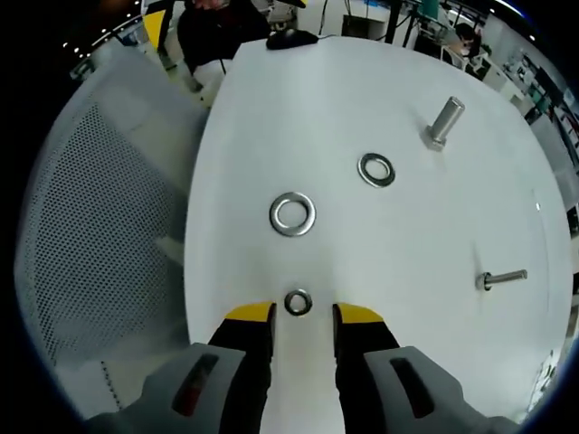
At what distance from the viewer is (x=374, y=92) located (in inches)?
7.69

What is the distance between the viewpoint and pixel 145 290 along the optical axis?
0.120 meters

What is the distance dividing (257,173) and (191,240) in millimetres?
79

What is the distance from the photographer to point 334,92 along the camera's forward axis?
19.4cm

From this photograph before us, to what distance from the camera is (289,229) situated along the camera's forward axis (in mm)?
139

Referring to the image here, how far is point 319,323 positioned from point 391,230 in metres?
0.087

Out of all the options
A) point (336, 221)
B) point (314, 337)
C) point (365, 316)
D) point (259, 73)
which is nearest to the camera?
point (365, 316)

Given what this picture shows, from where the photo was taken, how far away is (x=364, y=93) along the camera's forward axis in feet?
0.636

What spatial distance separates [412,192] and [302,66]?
241 millimetres

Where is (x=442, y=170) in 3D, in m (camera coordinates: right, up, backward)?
(0.153, 0.053, -0.153)

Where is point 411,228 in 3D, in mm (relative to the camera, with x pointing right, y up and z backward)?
(93, -6, -136)

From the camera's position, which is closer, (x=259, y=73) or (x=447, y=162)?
(x=447, y=162)

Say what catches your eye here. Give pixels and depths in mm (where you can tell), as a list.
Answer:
- small bolt (502, 279)
- large bolt (442, 122): 132 mm
- small washer (298, 303): 123 mm

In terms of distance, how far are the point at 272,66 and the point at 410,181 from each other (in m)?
0.259

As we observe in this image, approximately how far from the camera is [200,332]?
0.116 m

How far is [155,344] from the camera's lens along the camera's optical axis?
0.106 meters

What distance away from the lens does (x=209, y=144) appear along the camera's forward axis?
173mm

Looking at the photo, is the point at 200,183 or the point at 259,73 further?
the point at 259,73
